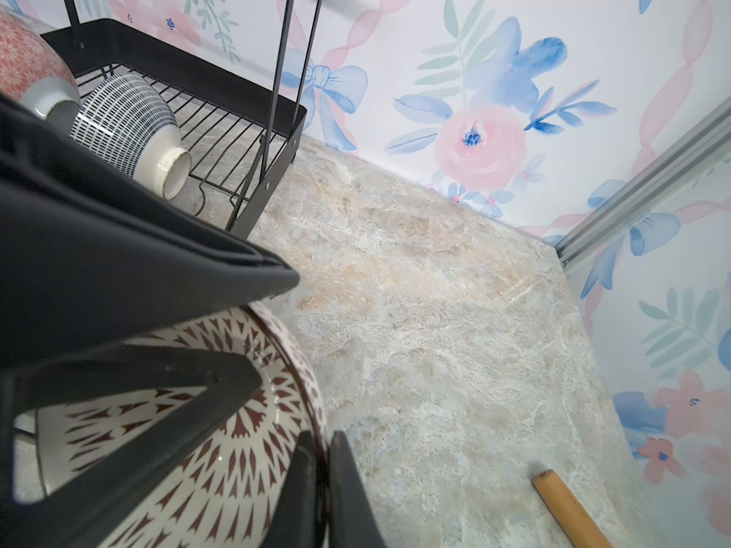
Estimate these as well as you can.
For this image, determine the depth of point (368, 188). About 48.1cm from the camera.
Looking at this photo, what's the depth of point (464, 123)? Roughly 49.9cm from the viewpoint.
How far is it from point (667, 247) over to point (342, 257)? Approximately 45.2cm.
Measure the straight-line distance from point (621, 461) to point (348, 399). Estimated: 31.1cm.
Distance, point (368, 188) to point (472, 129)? Estimated: 18.2cm.
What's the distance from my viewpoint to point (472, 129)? Depth: 50.2cm.
